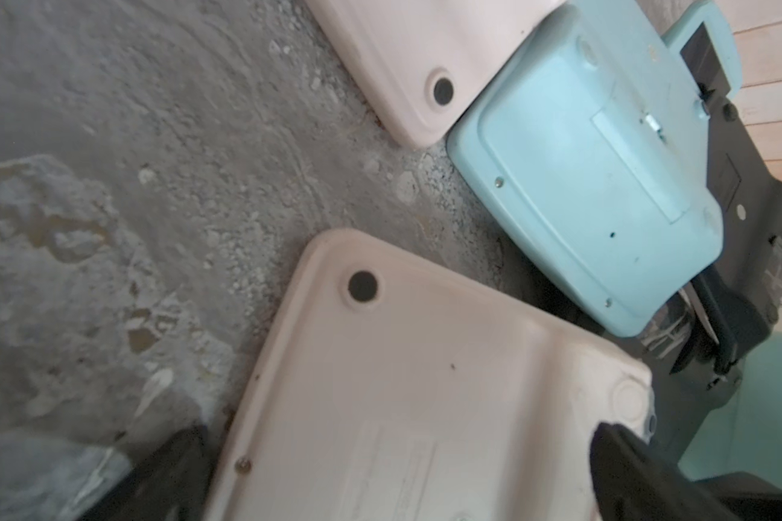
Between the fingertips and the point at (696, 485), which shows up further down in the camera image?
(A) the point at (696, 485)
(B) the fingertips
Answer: (A)
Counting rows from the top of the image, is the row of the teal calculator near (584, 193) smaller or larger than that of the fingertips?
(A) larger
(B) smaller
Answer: (B)
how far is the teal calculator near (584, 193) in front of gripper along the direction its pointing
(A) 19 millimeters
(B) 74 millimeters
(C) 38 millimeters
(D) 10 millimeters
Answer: (B)
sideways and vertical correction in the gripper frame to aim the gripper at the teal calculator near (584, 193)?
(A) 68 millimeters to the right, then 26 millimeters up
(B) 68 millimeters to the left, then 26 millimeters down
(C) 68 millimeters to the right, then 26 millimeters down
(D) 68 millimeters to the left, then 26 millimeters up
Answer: (A)
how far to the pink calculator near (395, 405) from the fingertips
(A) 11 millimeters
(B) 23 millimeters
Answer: (A)
